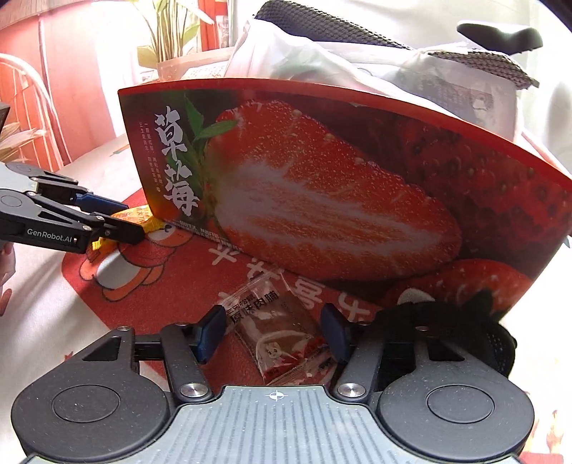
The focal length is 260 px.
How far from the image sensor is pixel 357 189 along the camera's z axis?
12.1cm

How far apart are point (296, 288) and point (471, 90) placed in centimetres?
17.7

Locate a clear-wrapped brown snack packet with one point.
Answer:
(282, 338)

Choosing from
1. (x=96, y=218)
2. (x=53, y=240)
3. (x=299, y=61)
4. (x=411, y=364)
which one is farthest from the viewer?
(x=96, y=218)

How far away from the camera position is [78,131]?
1.204ft

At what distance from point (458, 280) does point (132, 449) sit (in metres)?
0.154

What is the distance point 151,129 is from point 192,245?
0.102m

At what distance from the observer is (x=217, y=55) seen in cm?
16.0

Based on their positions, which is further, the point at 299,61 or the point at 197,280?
the point at 197,280

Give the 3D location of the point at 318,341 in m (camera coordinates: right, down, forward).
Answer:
(0.029, 0.057, 0.159)

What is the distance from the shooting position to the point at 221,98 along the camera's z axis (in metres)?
0.124

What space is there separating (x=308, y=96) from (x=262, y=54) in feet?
0.134

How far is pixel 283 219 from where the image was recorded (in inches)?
6.33

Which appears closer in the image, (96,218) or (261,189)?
(261,189)

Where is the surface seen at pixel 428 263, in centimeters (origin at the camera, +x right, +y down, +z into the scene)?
(8.2, 0.7, 12.5)

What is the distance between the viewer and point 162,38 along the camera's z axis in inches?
16.18

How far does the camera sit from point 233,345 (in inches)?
6.23

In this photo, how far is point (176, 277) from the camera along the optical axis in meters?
0.197
